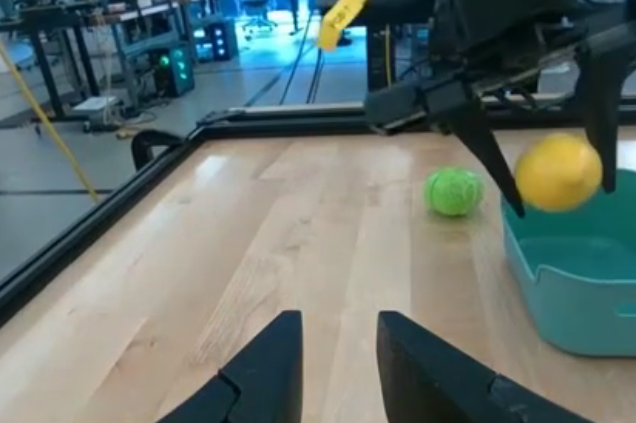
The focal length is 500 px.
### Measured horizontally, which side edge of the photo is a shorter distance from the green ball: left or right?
right

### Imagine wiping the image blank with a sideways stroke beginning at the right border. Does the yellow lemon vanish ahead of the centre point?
yes

